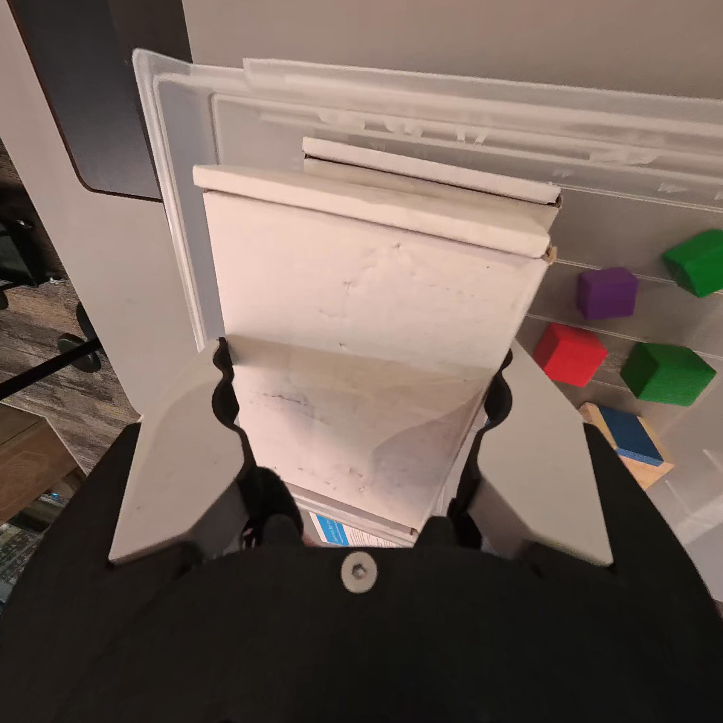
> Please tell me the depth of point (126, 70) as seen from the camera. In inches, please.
7.2 in
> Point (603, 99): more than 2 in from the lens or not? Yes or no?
yes
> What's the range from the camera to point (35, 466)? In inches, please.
90.1 in
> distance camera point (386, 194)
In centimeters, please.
9.5 cm
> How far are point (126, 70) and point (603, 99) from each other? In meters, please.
0.259 m
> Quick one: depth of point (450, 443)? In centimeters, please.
12.3 cm
